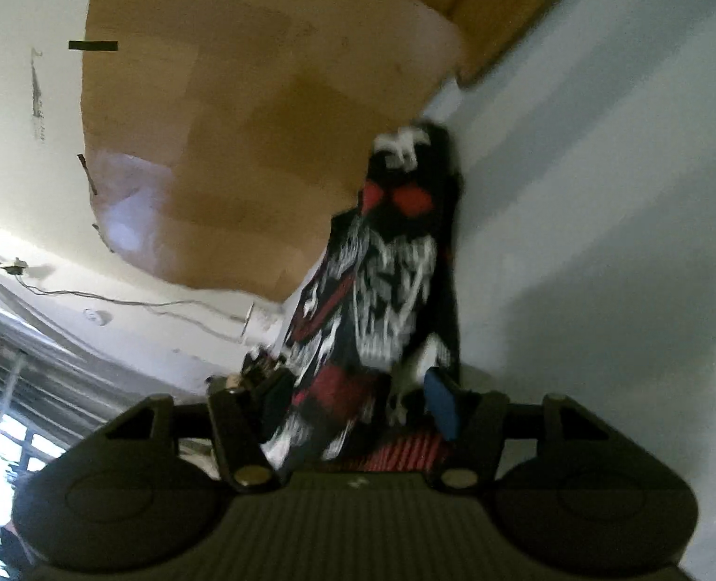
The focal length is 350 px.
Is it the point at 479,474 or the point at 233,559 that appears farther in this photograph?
the point at 479,474

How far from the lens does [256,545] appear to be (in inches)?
1.49

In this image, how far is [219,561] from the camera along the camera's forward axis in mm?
34

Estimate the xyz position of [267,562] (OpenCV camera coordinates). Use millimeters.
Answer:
(-13, 36, 35)

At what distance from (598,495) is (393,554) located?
0.037 metres

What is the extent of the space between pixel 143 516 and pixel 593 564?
0.070 meters

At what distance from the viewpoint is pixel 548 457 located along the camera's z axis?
5.6 centimetres

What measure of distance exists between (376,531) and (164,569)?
0.104ft

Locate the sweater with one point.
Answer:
(391, 281)

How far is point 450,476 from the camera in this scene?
0.182ft

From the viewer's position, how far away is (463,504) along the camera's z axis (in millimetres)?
46

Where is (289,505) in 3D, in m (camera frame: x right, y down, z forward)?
(-0.011, 0.034, 0.047)

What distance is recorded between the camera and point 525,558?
1.34 inches

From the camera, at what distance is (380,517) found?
44mm

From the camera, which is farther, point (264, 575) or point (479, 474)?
point (479, 474)

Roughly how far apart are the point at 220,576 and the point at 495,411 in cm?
7.5

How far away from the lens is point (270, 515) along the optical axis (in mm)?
44
